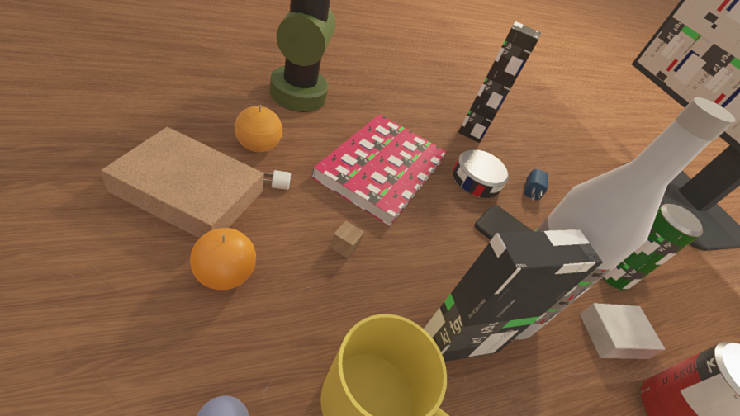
Query: need distance the charger at (278, 179) to the box at (184, 182)
Result: About 11.5cm
Query: Estimate depth: the surface at (32, 348).
Result: About 34.6cm
Query: the depth at the box at (184, 182)?
Result: About 46.5cm
Query: What's the camera depth reading for the charger at (278, 179)?
Result: About 53.1cm
